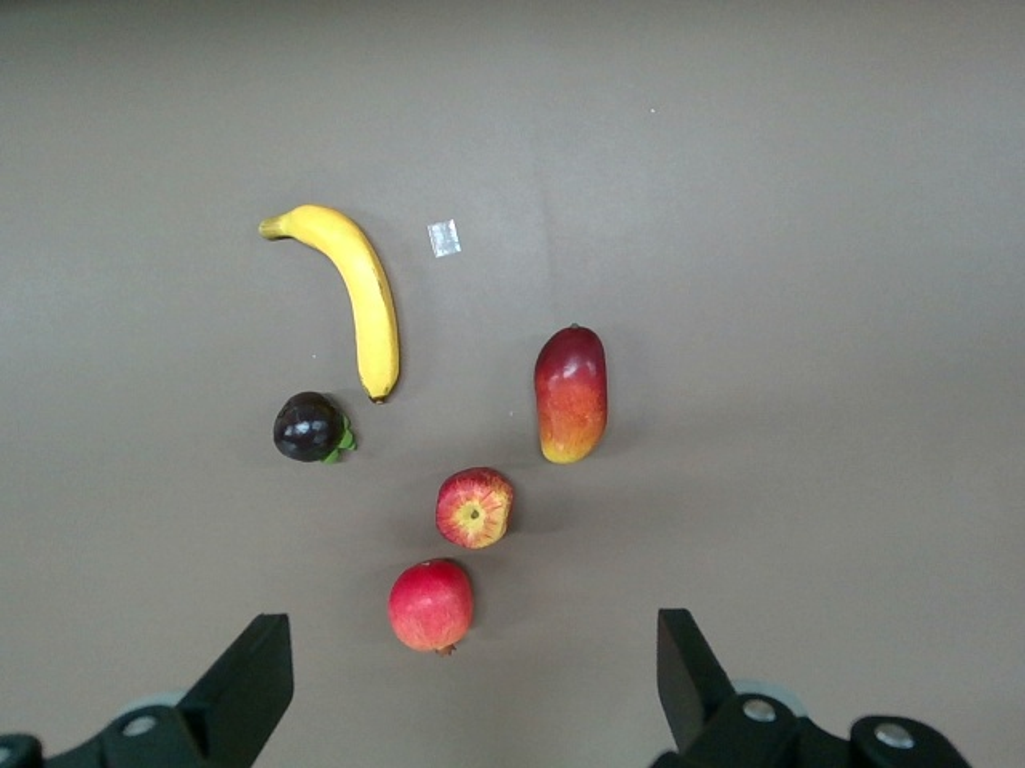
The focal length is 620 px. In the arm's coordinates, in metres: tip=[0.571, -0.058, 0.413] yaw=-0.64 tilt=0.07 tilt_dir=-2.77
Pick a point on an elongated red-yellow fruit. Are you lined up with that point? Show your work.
Elongated red-yellow fruit: at (570, 388)
Spot straight below the gripper: (522, 394)
Offset right in the picture ≈ 0.042 m
Offset up in the picture ≈ 0.014 m
Picture right, in the arm's axes = (cos(yaw), sin(yaw)) = (cos(-0.64), sin(-0.64)) = (0.802, -0.597)
Picture up, in the arm's axes = (-sin(yaw), cos(yaw)) = (0.597, 0.802)
Move = offset right × picture right + offset up × picture up = 0.042 × (0.802, -0.597) + 0.014 × (0.597, 0.802) = (0.042, -0.014) m
Goal = tip + move = (0.571, -0.058) + (0.042, -0.014) = (0.613, -0.072) m
Length of the move = √(0.042² + (-0.014)²) = 0.044 m
Lined up (within 0.02 m)? 0.044 ≥ 0.02, so no
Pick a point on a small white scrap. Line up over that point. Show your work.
Small white scrap: at (442, 232)
Spot straight below the gripper: (522, 394)
Offset right in the picture ≈ -0.068 m
Offset up in the picture ≈ 0.147 m
Picture right, in the arm's axes = (cos(yaw), sin(yaw)) = (cos(-0.64), sin(-0.64)) = (0.802, -0.597)
Picture up, in the arm's axes = (-sin(yaw), cos(yaw)) = (0.597, 0.802)
Move = offset right × picture right + offset up × picture up = -0.068 × (0.802, -0.597) + 0.147 × (0.597, 0.802) = (0.033, 0.158) m
Goal = tip + move = (0.571, -0.058) + (0.033, 0.158) = (0.604, 0.100) m
Length of the move = √(0.033² + 0.158²) = 0.161 m
Already lined up (within 0.02 m)? 0.161 ≥ 0.02, so no
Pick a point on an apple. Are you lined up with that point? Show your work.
Apple: at (474, 496)
Spot straight below the gripper: (522, 394)
Offset right in the picture ≈ -0.040 m
Offset up in the picture ≈ -0.081 m
Picture right, in the arm's axes = (cos(yaw), sin(yaw)) = (cos(-0.64), sin(-0.64)) = (0.802, -0.597)
Picture up, in the arm's axes = (-sin(yaw), cos(yaw)) = (0.597, 0.802)
Move = offset right × picture right + offset up × picture up = -0.040 × (0.802, -0.597) + (-0.081) × (0.597, 0.802) = (-0.080, -0.041) m
Goal = tip + move = (0.571, -0.058) + (-0.080, -0.041) = (0.491, -0.099) m
Length of the move = √((-0.080)² + (-0.041)²) = 0.090 m
Lined up (within 0.02 m)? 0.090 ≥ 0.02, so no
